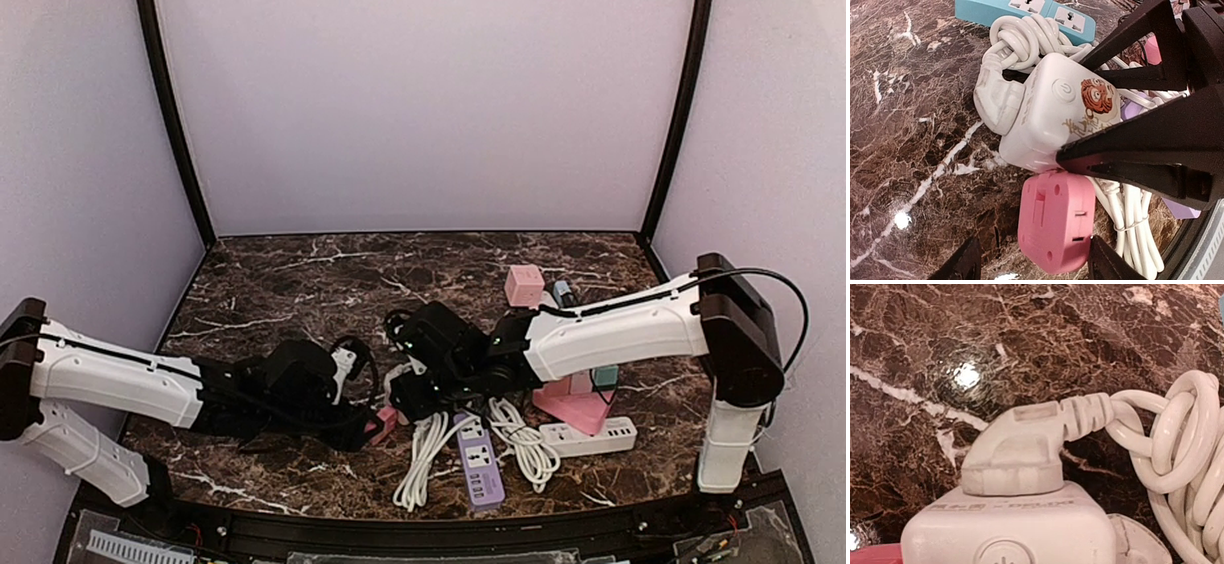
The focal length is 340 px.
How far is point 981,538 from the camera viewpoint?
0.080 metres

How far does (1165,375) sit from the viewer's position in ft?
0.541

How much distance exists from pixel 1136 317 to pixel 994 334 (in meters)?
0.077

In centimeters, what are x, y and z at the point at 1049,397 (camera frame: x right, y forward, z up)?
(0.6, 16.8, 1.3)

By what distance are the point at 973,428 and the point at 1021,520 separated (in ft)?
0.307

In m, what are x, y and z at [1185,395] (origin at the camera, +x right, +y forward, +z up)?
(0.056, 0.120, 0.011)

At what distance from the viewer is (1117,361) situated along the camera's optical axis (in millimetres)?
168

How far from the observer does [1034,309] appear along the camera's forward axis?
0.177 meters

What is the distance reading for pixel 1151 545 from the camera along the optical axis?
11.8 centimetres

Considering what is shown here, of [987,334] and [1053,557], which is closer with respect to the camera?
[1053,557]

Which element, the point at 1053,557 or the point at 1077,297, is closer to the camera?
the point at 1053,557

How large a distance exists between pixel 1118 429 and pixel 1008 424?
1.61 inches

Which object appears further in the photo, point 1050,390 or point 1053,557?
point 1050,390

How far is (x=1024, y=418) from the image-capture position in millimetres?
112

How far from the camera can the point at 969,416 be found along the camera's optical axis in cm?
16.9

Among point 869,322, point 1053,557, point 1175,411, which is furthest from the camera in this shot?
point 869,322

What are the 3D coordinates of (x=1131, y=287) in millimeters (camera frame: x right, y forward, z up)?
(54, 176, 75)

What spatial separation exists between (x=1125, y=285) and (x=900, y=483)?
0.531 feet

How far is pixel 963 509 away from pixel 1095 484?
8.5 cm

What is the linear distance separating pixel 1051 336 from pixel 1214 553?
0.421 ft

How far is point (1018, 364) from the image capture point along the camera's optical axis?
0.564 feet

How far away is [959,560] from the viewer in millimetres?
79

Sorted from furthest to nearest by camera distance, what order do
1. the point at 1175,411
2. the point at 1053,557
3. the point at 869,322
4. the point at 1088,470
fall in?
the point at 869,322 > the point at 1088,470 > the point at 1175,411 > the point at 1053,557
